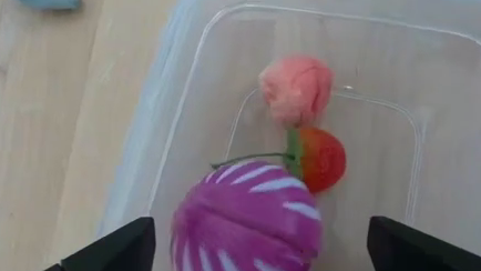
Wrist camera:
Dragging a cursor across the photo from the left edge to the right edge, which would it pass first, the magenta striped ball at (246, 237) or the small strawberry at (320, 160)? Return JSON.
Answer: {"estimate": "the magenta striped ball"}
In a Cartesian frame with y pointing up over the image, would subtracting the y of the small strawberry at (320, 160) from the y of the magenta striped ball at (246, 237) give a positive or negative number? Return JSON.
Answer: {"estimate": "negative"}
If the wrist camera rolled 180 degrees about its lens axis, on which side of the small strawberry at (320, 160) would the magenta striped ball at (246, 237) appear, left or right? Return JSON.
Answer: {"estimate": "right"}
